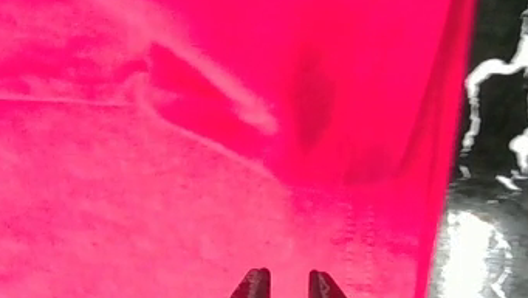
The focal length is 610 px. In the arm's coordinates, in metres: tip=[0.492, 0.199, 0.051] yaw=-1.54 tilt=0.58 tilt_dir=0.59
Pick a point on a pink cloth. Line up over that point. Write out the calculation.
Pink cloth: at (113, 69)
Where the gripper would land: (328, 224)
Offset right in the image ≈ -0.066 m
Offset up in the image ≈ 0.044 m
Image right, in the arm's axes = (cos(yaw), sin(yaw)) = (cos(-1.54), sin(-1.54)) = (0.031, -1.000)
Image up, in the arm's axes = (-sin(yaw), cos(yaw)) = (1.000, 0.031)
Move = offset right * image right + offset up * image up = -0.066 * (0.031, -1.000) + 0.044 * (1.000, 0.031) = (0.042, 0.067) m
New position = tip + move = (0.492, 0.199) + (0.042, 0.067) = (0.534, 0.266) m
Length of the move = sqrt(0.042^2 + 0.067^2) = 0.079 m
Lined up to begin with (within 0.02 m)? 0.079 >= 0.02, so no
